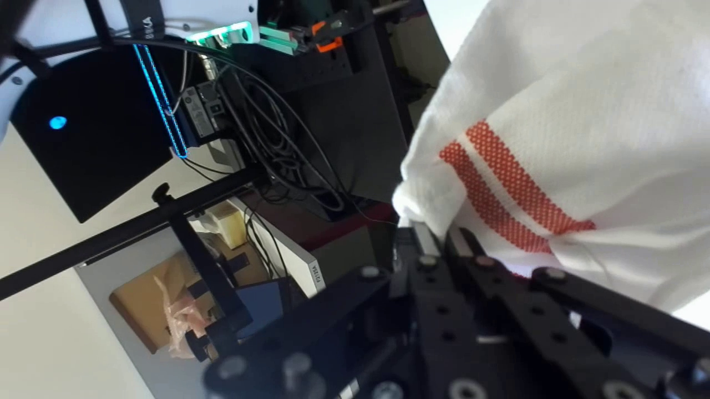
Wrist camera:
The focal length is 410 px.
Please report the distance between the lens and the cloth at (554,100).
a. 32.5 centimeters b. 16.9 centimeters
b.
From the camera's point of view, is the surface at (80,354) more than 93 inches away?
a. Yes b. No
b.
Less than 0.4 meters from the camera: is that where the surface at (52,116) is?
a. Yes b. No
b.
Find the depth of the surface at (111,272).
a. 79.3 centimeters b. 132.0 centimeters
b.
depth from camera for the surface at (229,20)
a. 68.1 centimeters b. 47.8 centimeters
b.
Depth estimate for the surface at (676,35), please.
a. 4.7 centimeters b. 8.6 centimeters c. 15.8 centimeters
c.
